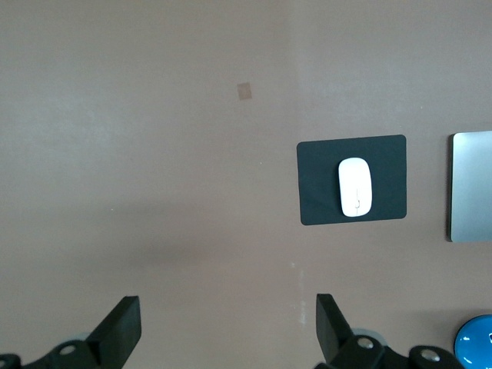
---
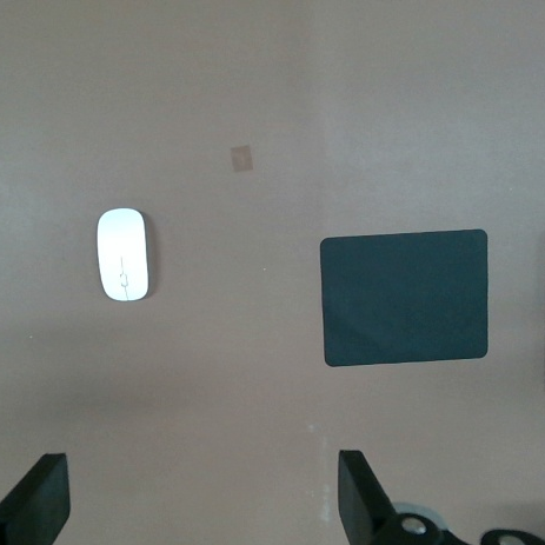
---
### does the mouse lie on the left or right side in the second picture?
left

